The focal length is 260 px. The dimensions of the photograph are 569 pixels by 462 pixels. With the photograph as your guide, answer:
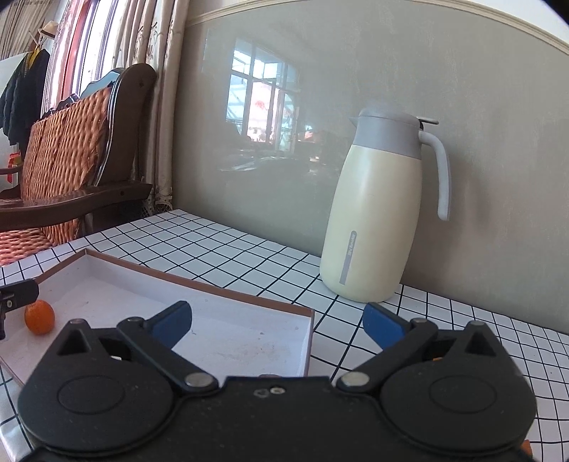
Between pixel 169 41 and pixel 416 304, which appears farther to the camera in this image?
pixel 169 41

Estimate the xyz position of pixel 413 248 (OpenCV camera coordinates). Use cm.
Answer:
(24.7, 1.2, 44.1)

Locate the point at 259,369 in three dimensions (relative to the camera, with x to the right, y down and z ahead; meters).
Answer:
(-0.018, 0.126, 0.241)

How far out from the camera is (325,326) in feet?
1.049

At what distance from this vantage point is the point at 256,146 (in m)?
0.552

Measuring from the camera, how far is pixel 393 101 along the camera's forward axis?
1.276ft

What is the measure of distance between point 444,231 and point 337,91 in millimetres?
324

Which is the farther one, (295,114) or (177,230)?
(177,230)

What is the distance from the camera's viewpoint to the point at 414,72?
0.351 m

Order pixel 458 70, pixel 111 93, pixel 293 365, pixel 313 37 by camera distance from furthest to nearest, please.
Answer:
1. pixel 111 93
2. pixel 313 37
3. pixel 458 70
4. pixel 293 365

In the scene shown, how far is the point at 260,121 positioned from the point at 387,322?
0.525 m

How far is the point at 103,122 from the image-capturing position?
1.729 feet

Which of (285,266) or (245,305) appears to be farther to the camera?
(285,266)

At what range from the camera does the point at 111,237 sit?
0.464 metres

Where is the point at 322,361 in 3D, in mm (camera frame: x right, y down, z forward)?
(48, 130, 263)

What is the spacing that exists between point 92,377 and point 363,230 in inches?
13.20

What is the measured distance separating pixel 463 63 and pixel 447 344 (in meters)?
0.492

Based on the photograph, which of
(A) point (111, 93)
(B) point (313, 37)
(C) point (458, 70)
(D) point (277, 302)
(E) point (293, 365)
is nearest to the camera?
(E) point (293, 365)

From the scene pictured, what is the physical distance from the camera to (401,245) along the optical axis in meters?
0.342

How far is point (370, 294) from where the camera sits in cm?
36.3

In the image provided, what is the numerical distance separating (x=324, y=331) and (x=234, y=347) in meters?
0.114

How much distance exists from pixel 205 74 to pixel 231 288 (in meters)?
0.546

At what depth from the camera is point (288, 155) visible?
1.711ft
